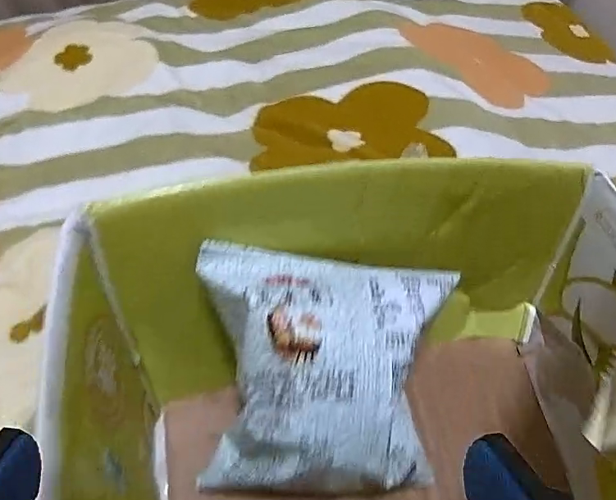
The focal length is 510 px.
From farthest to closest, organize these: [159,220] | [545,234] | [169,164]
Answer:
[169,164] > [545,234] > [159,220]

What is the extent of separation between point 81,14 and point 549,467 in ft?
4.067

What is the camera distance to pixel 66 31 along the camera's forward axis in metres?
0.907

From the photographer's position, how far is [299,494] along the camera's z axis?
251 millimetres

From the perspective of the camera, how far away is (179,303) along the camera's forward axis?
0.761 ft

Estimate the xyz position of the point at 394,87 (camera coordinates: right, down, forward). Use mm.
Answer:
(143, -266, 788)

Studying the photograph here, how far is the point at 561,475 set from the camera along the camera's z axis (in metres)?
0.266

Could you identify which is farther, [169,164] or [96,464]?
[169,164]

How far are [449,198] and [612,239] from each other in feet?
0.304

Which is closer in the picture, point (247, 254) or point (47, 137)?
point (247, 254)

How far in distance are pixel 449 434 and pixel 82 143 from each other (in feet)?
2.237

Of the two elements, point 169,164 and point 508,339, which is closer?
point 508,339

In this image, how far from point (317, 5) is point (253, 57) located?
233 millimetres

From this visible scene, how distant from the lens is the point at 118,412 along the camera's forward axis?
20.5 centimetres

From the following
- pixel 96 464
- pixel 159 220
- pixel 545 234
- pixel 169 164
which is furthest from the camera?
pixel 169 164

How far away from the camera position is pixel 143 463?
0.225 metres

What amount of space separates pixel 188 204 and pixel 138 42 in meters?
0.826

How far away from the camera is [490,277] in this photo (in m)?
0.285

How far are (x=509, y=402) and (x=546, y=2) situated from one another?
1.328 meters

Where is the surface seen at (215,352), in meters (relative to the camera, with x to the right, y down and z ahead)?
(-0.048, 0.054, 0.259)

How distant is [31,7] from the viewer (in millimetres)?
1100

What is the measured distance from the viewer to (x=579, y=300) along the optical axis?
26.3 cm

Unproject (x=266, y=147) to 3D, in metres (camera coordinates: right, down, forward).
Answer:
(-0.058, -0.151, 0.730)
